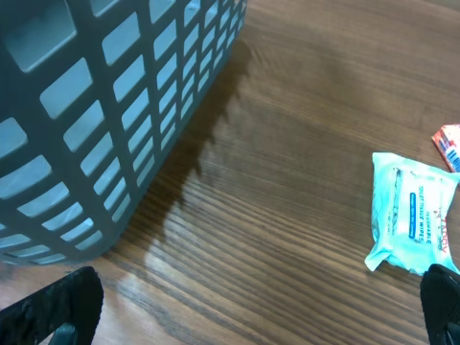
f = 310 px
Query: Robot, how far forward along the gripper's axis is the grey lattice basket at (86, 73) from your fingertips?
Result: 6.0 cm.
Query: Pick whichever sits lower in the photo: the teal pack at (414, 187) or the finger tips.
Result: In the photo, the finger tips appear lower than the teal pack at (414, 187).
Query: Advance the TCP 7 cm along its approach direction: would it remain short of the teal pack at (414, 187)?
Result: yes
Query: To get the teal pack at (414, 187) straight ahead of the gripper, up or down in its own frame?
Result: For pointing at the teal pack at (414, 187), the required vertical shift in the tool frame is down.
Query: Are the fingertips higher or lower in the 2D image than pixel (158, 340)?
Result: In the 2D image, the fingertips appear higher than pixel (158, 340).
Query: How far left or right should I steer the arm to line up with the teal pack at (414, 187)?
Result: Just about 13.6 cm to the right.
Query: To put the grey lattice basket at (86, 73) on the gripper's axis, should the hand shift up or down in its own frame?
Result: To aim directly at the grey lattice basket at (86, 73), the end effector must shift, in its own frame, up.
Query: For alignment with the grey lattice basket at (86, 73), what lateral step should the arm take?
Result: Roughly 7.1 cm to the left for the grey lattice basket at (86, 73).
